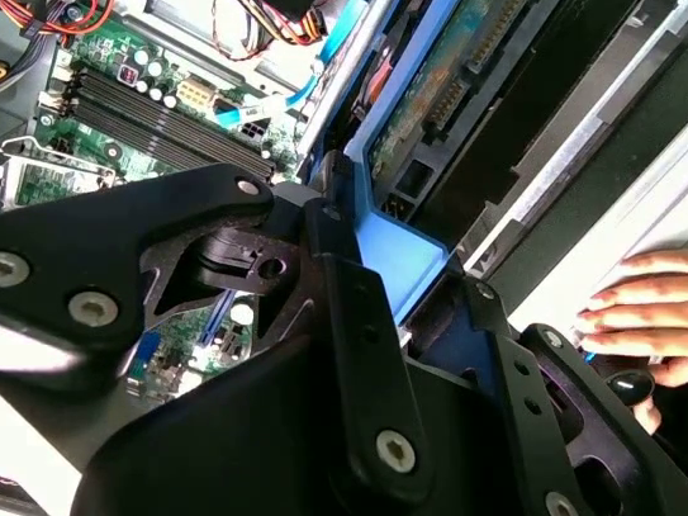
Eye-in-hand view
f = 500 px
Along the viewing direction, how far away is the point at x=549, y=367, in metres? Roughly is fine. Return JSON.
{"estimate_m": 0.12}
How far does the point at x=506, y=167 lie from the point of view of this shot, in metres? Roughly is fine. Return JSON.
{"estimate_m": 0.13}
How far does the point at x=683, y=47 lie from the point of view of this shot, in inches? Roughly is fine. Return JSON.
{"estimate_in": 6}
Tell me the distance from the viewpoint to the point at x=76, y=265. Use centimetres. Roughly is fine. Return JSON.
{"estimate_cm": 7}
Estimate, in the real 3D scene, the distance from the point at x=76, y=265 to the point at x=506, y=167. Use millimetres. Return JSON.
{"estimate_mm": 101}
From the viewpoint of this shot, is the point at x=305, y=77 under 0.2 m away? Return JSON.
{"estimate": false}
